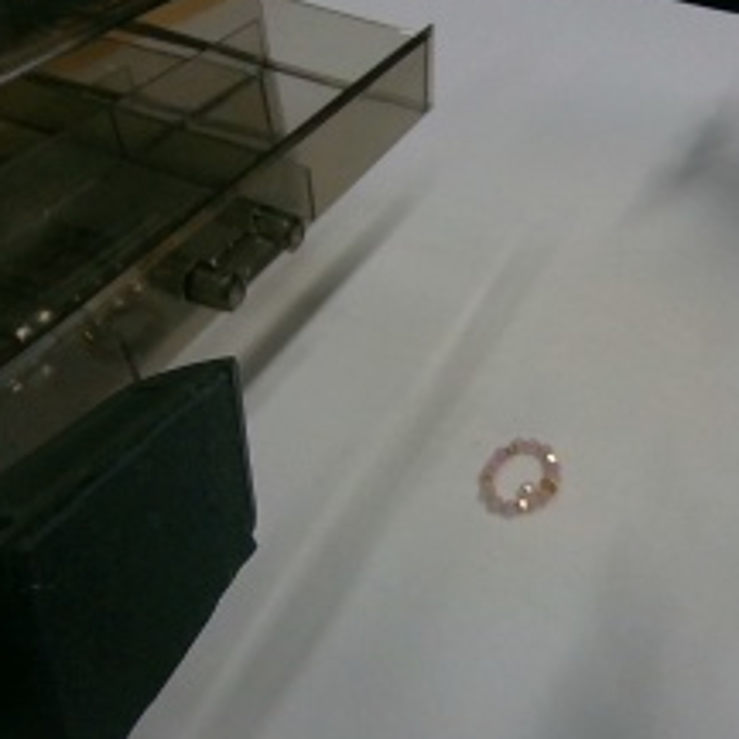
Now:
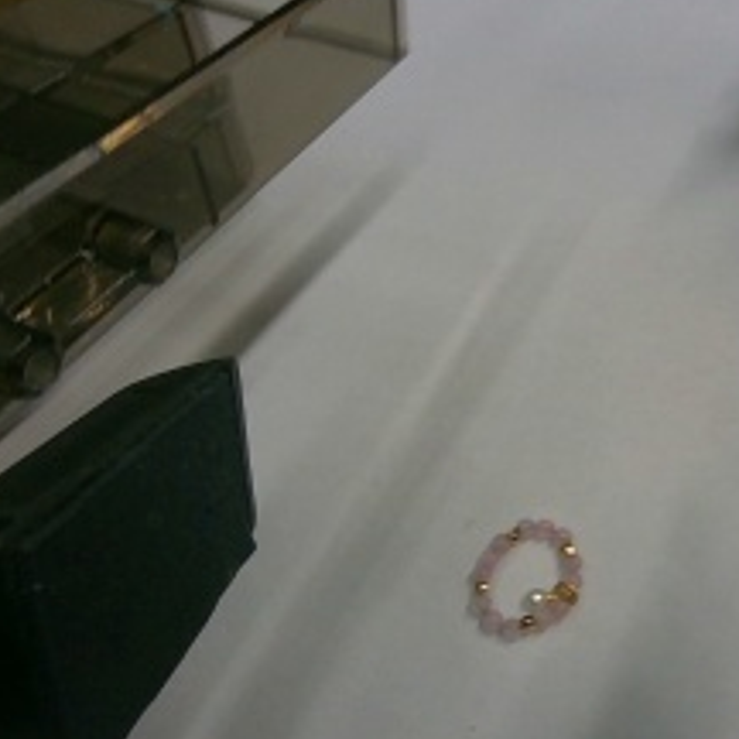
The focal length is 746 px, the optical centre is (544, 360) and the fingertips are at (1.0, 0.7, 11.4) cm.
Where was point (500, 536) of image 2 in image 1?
[501, 449]
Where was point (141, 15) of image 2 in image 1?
[235, 77]
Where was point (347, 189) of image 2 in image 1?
[373, 209]
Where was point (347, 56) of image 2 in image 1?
[394, 108]
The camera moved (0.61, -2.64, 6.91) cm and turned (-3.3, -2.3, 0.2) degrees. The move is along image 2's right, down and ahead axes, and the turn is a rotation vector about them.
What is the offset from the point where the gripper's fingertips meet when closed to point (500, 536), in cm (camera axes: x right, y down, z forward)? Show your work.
Same point in image 1: (501, 449)
Lens distortion: small
With the camera's turn undone = (501, 449) rotated by (3.3, 2.3, -0.2) degrees = (531, 406)
Disparity in y = 406 − 536 = -130 px
Pixels from centre = 406 − 360 = 46 px
Depth = (focal length × move down − pixels from centre × move ahead) ÷ disparity = (746 × (-2.64) − 46 × 6.91) ÷ (-130) = (-1969.44 − 317.86) ÷ (-130) = -2287.3 ÷ (-130) = 17.6 cm
Right of the camera = (x − centre x) × depth ÷ focal length = (500 − 544) × 17.6 ÷ 746 = -1.0 cm
Down from the camera = (y − centre y) × depth ÷ focal length = (536 − 360) × 17.6 ÷ 746 = 4.2 cm
From the fingertips = (right, down, depth) − fingertips = (-1.0, 4.2, 17.6) − (1.0, 0.7, 11.4) = (-2.0, 3.5, 6.2) cm
Would closing now pinch that exact spot? no
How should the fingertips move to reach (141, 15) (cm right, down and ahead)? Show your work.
Same point in image 1: (235, 77)
Lens distortion: small
With the camera's turn undone = (235, 77) rotated by (3.3, 2.3, -0.2) degrees = (262, 33)
Disparity in x = 262 − 141 = 121 px
Pixels from centre = 262 − 544 = -282 px
Depth = (focal length × move right − pixels from centre × move ahead) ÷ disparity = (746 × 0.61 − (-282) × 6.91) ÷ 121 = (455.06 − (-1948.62)) ÷ 121 = 2403.68 ÷ 121 = 19.9 cm
Right of the camera ≈ -10.9 cm
Down from the camera ≈ -9.3 cm
From the fingertips = (right, down, depth) − fingertips = (-10.9, -9.3, 19.9) − (1.0, 0.7, 11.4) = (-11.9, -10.0, 8.5) cm
Would closing now pinch that exact spot? no
